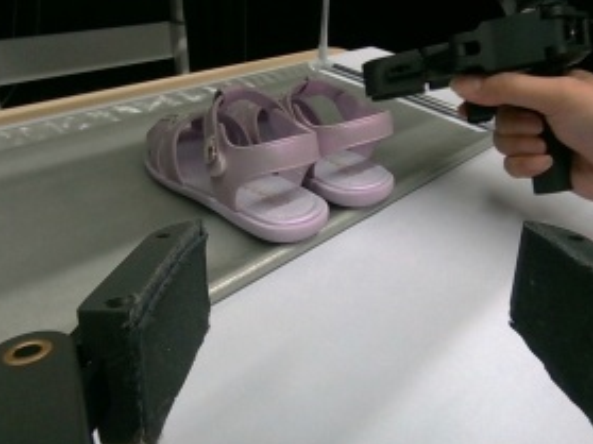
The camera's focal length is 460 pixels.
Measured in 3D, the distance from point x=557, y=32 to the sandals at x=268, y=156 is 18.1 cm.
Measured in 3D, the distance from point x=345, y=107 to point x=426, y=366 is 19.0 cm.
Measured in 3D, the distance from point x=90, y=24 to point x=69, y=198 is 195.0 cm.
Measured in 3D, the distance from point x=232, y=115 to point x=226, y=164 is 5.4 cm.
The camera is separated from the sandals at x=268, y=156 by 25.6 cm.
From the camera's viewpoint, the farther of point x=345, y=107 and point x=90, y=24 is point x=90, y=24.
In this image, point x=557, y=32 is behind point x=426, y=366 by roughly 3.5 cm.
